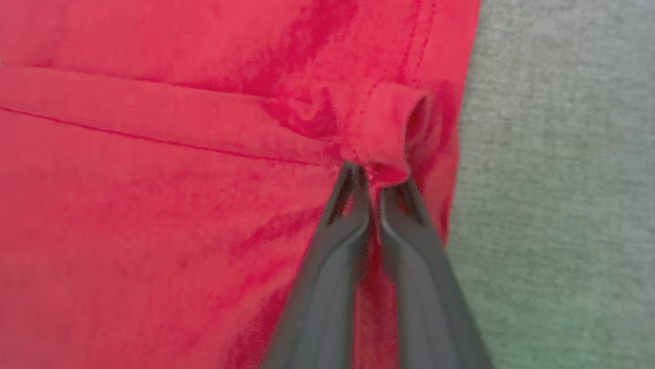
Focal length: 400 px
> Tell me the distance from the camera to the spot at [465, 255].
Somewhere near 9.6 centimeters.
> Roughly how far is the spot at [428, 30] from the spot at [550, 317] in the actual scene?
It comes to 8.0 centimeters.
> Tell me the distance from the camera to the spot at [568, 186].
9.1 centimeters.
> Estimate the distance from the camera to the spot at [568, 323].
Maybe 8.9 centimeters.
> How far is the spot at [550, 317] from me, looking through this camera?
Its depth is about 9.0 centimeters.
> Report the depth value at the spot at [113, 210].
Estimated at 11.9 centimeters.
